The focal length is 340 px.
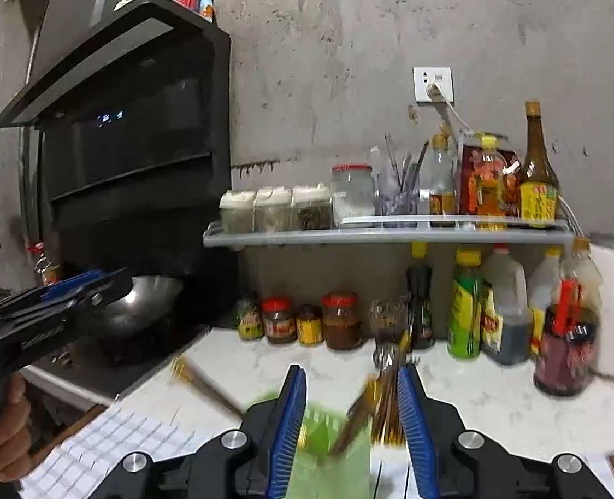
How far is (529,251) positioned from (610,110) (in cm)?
45.2

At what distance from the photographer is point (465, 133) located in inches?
24.33

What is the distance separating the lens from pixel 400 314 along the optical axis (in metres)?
0.719

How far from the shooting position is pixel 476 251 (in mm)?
639

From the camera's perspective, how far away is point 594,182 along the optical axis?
0.571 meters

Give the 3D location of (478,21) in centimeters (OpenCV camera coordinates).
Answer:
(38.0, -57.0, 59.6)

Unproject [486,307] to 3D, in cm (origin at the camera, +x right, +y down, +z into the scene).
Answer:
(38.2, 11.7, 63.7)

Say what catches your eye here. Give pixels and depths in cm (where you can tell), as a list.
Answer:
- green plastic utensil holder (332, 471): 26.7 cm
- black hood (128, 127): 87.6 cm
- white counter (510, 411): 45.3 cm
- shelf (384, 236): 62.9 cm
- wok (139, 301)

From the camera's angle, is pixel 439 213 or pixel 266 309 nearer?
pixel 439 213

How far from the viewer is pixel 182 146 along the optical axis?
830 millimetres

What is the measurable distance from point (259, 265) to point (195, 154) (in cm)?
34.0

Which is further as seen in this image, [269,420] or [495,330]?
[495,330]

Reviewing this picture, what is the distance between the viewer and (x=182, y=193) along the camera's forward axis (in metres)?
0.877

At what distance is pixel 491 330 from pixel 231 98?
0.859 meters

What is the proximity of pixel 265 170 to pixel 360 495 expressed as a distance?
28.87 inches

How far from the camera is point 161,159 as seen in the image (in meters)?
0.860

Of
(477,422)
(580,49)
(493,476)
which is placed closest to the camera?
(493,476)

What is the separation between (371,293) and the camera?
31.17 inches
